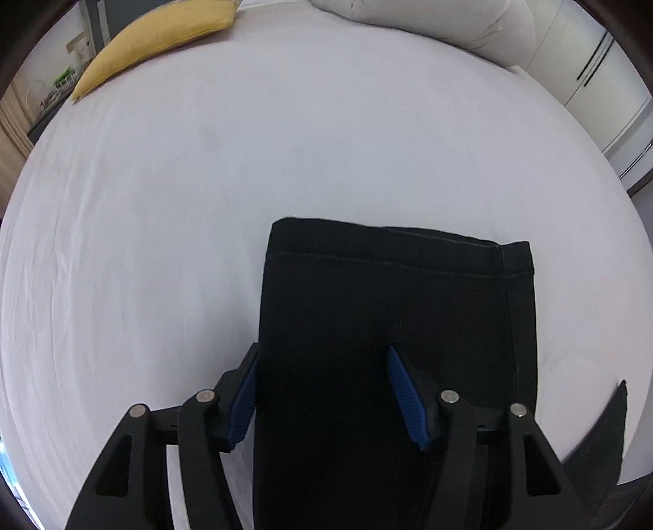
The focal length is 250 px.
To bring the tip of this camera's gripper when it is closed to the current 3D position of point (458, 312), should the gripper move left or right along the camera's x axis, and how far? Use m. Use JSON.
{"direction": "right", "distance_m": 0.074}

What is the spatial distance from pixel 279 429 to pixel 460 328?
0.112 m

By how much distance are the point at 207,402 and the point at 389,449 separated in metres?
0.093

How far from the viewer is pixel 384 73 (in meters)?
0.234

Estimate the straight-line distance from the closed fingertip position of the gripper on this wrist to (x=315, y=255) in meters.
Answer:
0.050

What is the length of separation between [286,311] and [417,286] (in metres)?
0.071

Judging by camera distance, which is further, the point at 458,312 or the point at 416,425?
the point at 458,312

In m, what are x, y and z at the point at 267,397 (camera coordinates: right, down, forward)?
(-0.029, 0.056, 0.107)

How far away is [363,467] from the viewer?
0.329 ft

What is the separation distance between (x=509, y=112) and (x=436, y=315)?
14.88 inches

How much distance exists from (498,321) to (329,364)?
0.111 meters

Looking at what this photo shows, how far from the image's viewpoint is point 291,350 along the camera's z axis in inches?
4.54

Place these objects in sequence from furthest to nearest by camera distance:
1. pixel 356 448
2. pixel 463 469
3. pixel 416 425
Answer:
pixel 356 448, pixel 416 425, pixel 463 469

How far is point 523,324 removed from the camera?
5.22 inches

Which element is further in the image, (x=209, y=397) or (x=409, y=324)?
(x=409, y=324)

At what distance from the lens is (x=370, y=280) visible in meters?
0.130

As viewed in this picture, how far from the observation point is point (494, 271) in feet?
0.466

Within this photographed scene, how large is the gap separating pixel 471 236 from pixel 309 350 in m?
0.139

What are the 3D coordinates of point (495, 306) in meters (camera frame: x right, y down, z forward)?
(0.108, 0.018, 0.136)

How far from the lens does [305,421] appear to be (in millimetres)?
106

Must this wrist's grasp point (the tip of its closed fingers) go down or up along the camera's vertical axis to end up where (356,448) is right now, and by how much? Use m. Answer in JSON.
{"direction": "down", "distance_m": 0.048}

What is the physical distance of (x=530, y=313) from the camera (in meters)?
0.134

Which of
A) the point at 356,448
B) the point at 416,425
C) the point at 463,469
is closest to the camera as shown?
the point at 463,469

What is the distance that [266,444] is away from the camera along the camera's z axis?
0.100 meters

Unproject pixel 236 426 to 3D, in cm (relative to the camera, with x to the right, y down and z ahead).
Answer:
(-2.9, 4.6, 6.5)

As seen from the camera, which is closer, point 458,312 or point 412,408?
point 412,408

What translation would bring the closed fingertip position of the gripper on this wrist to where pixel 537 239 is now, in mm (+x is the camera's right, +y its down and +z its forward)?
(190, -73, 38)
